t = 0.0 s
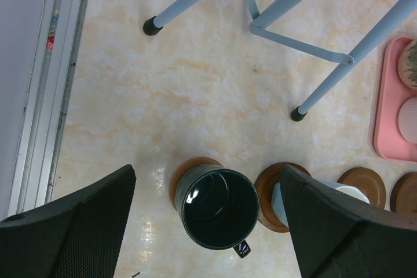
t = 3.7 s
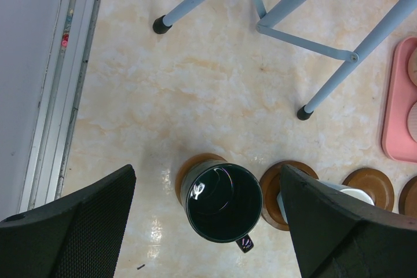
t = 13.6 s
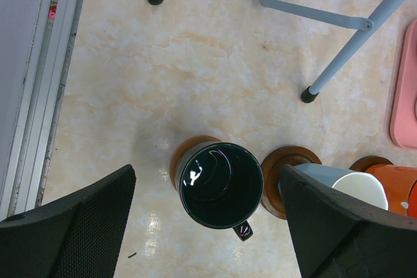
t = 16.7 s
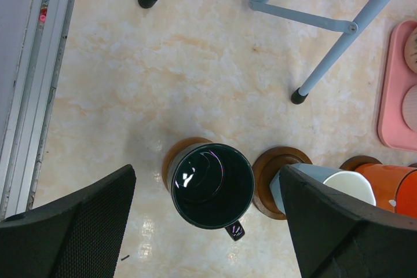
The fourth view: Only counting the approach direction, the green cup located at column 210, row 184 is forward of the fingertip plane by 8.9 cm.
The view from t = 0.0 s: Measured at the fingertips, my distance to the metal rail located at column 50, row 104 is 26.0 cm.
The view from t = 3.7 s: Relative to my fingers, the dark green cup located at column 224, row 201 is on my right.
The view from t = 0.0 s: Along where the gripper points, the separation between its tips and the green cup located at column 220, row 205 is 7.5 cm.
